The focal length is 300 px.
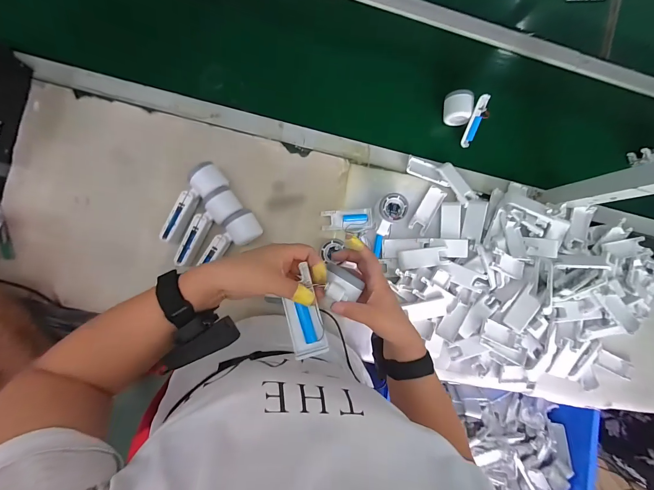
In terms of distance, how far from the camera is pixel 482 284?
619mm

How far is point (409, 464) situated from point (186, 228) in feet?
1.667

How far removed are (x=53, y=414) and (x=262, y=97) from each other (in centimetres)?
58.1

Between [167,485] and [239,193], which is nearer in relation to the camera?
[167,485]

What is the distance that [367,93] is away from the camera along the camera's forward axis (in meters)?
0.638

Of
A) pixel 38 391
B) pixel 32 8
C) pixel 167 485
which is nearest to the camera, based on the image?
pixel 167 485

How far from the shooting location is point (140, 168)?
59.0cm

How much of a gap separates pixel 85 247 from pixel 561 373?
0.992 metres

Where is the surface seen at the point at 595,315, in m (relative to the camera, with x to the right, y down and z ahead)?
(0.542, 0.143, 0.604)

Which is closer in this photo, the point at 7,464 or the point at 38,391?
the point at 7,464

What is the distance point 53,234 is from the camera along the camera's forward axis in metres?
0.539

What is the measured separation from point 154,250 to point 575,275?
34.44 inches

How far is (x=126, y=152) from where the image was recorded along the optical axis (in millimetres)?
573

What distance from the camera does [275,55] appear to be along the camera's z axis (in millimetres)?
595

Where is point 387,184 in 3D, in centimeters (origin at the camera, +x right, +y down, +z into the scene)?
(12.7, -12.6, 62.7)

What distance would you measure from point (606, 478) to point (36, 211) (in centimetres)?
201.8

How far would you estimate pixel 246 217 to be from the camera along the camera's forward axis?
56.1cm

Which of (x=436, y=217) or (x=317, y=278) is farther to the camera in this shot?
(x=436, y=217)

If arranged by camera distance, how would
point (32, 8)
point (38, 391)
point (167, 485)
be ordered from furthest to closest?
point (32, 8), point (38, 391), point (167, 485)

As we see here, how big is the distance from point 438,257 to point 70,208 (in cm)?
70.4

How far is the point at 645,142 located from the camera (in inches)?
29.03

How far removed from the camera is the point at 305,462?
0.213 m

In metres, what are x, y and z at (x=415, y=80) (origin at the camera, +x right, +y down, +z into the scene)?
(0.182, -0.337, 0.612)
